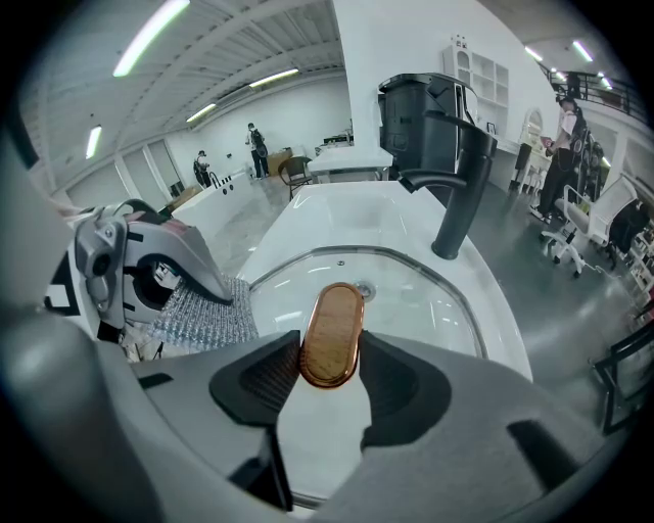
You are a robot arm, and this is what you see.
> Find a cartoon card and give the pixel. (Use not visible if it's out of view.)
not visible
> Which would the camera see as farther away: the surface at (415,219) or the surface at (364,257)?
surface at (415,219)
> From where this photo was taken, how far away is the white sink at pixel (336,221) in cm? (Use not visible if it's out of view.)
41.0
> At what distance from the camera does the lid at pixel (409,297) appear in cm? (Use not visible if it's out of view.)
19.0
